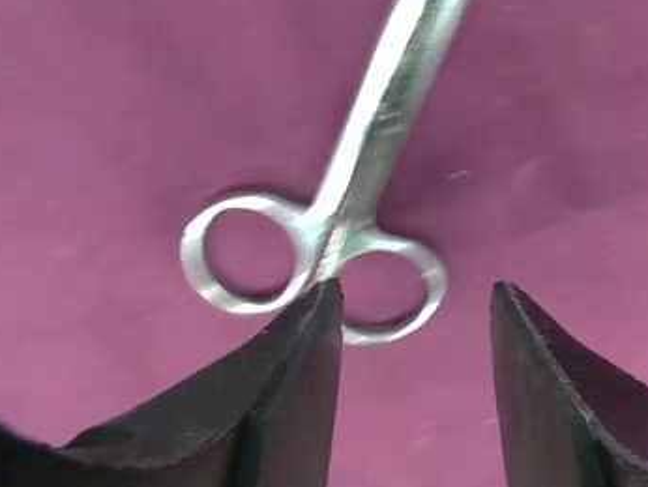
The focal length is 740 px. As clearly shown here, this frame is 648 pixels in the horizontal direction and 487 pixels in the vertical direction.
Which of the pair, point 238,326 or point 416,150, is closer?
point 416,150

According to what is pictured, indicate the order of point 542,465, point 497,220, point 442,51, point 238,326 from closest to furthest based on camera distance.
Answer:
point 542,465, point 442,51, point 497,220, point 238,326

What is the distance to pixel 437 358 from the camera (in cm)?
18.1

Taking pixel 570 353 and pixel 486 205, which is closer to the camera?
pixel 570 353

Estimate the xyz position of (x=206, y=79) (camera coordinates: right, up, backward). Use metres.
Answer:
(-0.022, 0.032, -0.144)

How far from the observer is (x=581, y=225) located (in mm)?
156

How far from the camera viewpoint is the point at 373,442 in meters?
0.201

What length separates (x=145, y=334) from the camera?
0.602 ft

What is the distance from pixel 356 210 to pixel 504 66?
44 mm

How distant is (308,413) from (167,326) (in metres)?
0.081

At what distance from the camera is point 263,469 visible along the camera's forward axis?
80mm

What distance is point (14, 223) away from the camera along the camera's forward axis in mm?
168

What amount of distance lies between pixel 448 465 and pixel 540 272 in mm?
69

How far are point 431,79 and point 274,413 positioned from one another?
0.257 ft

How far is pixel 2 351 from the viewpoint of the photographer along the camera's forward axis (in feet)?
0.623

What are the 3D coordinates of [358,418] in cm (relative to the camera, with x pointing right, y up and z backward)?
(1.0, -4.6, -19.5)

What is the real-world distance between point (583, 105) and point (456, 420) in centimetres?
9.3

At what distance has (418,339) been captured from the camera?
0.179 meters

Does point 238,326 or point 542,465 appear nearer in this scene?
point 542,465

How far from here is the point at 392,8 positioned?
0.133 metres

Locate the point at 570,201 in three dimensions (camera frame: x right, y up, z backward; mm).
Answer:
(53, 9, -153)

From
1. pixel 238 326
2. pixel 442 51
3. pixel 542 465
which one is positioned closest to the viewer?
pixel 542 465
